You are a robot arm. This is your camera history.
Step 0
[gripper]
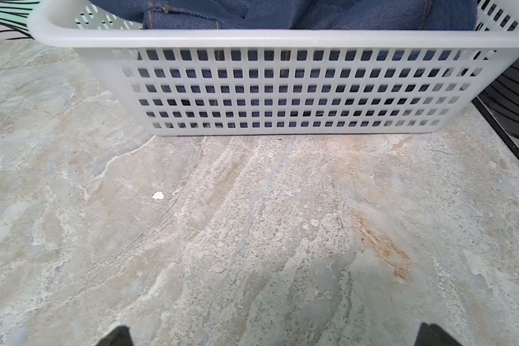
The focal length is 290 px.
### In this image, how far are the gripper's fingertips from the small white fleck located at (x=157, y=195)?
approximately 158 mm

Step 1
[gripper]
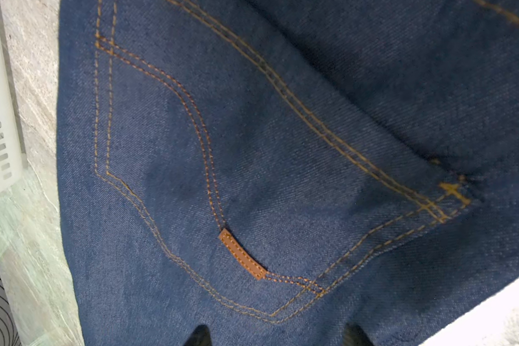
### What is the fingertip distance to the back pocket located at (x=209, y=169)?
approximately 77 mm

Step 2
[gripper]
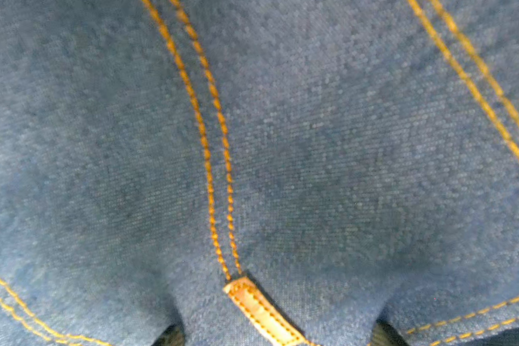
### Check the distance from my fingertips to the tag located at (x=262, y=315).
approximately 11 mm

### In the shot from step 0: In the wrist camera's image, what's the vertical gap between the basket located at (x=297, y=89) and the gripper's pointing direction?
48 mm up

